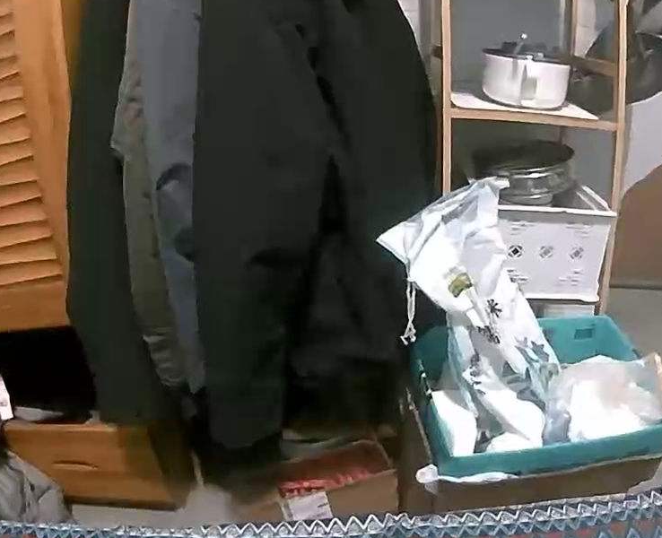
<question>Report the point-to-point distance between the surface at x=123, y=263 and the surface at x=454, y=500. Answer in inches. Return JSON.</question>
<answer>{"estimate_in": 20.4}</answer>
<question>How much farther off is the surface at x=571, y=313 than the surface at x=454, y=500? Answer in inches. Return JSON.</question>
<answer>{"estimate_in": 10.2}</answer>
<question>Estimate the camera's range to the surface at x=123, y=263. Answer in inches. Return JSON.</question>
<answer>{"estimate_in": 26.2}</answer>
<question>What's the depth of the surface at x=80, y=122 in this frame? Answer in inches. Return JSON.</question>
<answer>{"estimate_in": 25.1}</answer>
